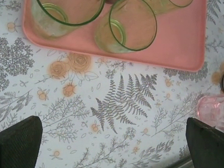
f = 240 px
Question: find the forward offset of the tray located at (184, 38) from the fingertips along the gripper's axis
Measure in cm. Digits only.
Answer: 33.8

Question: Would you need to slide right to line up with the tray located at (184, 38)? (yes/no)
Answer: yes

